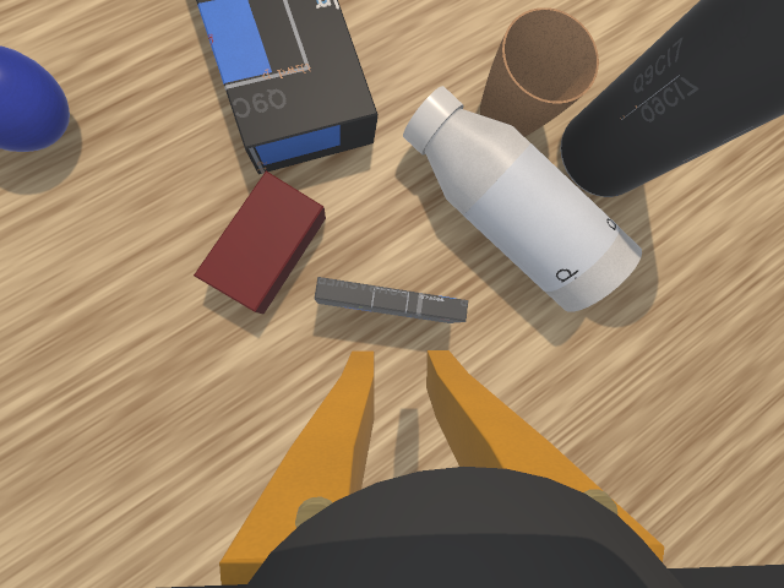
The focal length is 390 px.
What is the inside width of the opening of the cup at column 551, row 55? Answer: 45 millimetres.
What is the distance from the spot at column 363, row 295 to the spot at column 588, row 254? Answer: 103 millimetres.
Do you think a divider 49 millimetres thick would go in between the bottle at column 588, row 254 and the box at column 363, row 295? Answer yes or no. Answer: No.
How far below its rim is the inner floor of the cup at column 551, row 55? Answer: 43 millimetres.
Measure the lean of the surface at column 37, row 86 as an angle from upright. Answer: 26 deg.
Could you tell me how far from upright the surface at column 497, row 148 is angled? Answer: 86 deg.
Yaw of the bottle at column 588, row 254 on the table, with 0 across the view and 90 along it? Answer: 42 deg.
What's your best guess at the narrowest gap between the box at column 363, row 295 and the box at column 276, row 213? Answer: 16 millimetres.
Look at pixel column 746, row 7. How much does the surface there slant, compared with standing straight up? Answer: 0 deg.
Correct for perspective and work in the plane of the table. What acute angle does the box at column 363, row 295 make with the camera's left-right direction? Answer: 8 deg.
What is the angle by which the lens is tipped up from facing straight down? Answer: 9 deg.
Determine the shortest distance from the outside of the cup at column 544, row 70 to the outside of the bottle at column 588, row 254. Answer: 7 millimetres.
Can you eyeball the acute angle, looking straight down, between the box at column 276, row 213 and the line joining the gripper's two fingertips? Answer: 59 deg.
